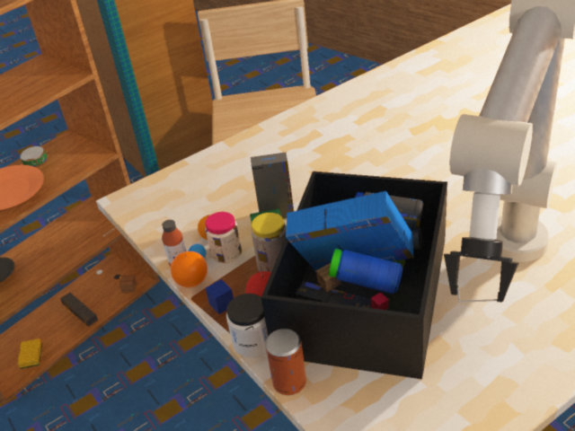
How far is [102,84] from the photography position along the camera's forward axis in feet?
11.17

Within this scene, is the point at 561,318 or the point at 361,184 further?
the point at 361,184

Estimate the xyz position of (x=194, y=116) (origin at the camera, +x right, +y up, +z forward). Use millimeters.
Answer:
(-421, 449, 3318)

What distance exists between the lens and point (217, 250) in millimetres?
1671

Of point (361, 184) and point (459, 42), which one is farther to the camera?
point (459, 42)

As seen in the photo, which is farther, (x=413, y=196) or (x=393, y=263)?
(x=413, y=196)

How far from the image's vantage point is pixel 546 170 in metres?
1.48

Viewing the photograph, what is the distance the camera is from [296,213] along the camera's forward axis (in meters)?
1.47

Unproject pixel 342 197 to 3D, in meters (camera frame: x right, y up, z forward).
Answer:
(0.126, 0.040, 1.670)

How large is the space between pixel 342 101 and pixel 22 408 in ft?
4.98

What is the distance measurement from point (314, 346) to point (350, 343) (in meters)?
0.08

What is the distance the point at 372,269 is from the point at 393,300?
18.3 cm

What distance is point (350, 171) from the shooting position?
1925mm

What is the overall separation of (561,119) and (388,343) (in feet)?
3.27

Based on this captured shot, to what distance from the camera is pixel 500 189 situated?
1.15 metres

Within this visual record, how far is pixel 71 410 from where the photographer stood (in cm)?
250.9

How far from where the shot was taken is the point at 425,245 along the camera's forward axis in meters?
1.67
